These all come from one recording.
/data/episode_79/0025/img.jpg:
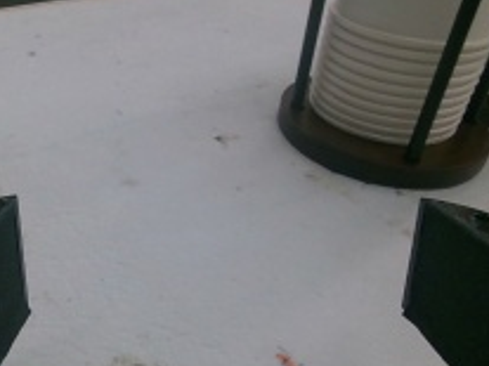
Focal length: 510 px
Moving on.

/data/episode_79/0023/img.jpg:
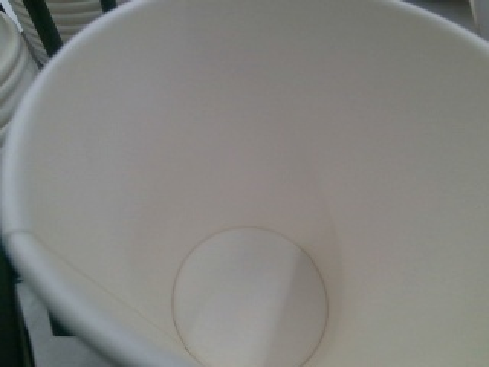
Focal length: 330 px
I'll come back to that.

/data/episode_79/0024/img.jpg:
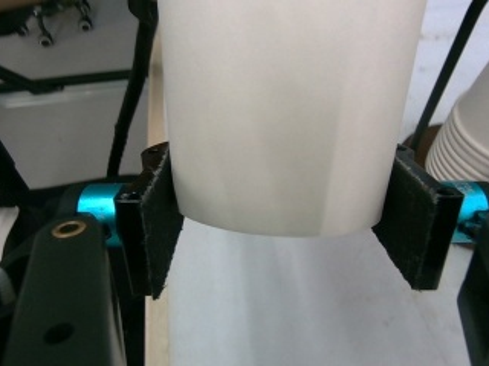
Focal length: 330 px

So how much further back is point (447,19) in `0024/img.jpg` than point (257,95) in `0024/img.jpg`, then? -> 12.6 inches.
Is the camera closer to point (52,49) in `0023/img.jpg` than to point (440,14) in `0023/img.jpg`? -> Yep.
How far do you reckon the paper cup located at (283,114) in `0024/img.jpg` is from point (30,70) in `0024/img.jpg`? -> 73.5 inches.
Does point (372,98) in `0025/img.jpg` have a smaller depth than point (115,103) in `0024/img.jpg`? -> Yep.
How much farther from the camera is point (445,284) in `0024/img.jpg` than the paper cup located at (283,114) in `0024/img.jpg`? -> 5.3 inches.
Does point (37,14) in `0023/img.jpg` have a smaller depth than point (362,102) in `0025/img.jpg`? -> Yep.
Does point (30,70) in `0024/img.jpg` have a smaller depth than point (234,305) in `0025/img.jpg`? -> Nope.
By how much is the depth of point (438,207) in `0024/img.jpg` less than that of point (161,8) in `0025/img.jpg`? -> 15.3 inches.
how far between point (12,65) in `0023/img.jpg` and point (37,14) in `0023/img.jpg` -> 0.8 inches.
